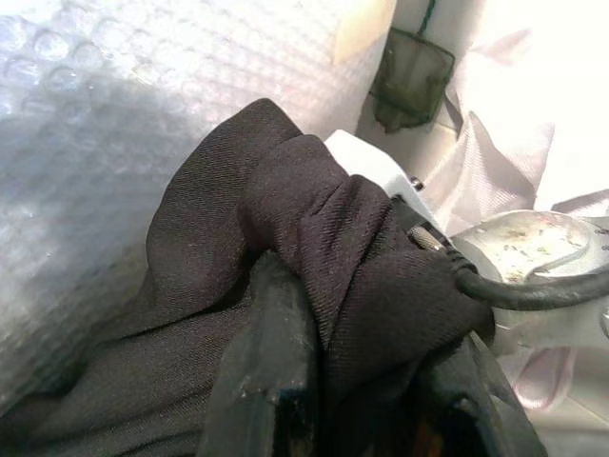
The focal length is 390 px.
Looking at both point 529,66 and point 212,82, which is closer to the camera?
point 212,82

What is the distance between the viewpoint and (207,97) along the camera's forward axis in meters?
0.144

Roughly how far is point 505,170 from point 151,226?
0.289 m

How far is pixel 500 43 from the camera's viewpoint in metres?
0.329

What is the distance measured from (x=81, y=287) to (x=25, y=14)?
0.291ft

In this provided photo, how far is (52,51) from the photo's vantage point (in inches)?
3.90

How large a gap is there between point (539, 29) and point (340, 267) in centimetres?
33.3

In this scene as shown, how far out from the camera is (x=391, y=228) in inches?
2.95

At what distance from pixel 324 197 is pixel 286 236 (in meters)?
0.011

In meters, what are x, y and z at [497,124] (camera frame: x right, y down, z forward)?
(0.158, -0.090, 0.329)

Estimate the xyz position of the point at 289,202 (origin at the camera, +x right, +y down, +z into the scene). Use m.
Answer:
(-0.004, -0.006, 0.080)

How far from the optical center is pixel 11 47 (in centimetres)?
9.3

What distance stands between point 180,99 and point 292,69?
0.065m

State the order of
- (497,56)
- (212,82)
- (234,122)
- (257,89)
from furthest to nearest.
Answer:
(497,56)
(257,89)
(212,82)
(234,122)

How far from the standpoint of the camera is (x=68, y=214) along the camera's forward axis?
12.2 centimetres

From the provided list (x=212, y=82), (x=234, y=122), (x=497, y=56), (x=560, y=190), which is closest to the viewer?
(x=234, y=122)

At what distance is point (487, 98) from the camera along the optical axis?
339 millimetres

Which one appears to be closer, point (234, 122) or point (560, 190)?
point (234, 122)

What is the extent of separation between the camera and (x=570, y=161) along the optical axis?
0.284 meters

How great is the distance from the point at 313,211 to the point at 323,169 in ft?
0.048

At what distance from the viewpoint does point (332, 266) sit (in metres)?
0.068

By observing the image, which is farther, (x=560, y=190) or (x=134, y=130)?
(x=560, y=190)

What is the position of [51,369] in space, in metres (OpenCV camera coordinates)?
(-0.103, 0.056, 0.155)
